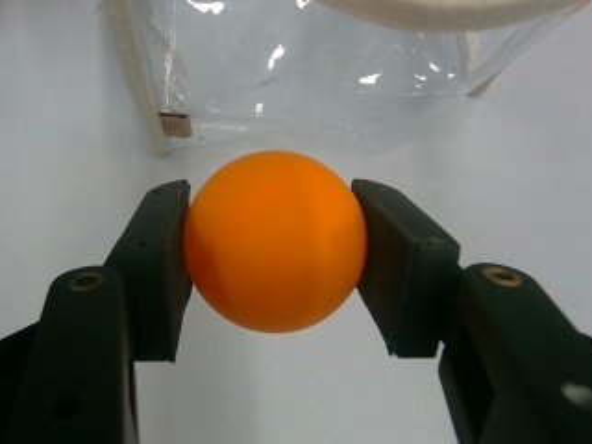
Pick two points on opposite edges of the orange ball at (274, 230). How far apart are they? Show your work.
Physical span ≈ 4.3 cm
Edge pixels: (274, 152), (274, 332)
Apparent span = 332 - 152 = 180 px
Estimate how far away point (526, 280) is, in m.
0.071
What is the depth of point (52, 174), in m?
0.291
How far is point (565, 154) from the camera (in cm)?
28.0
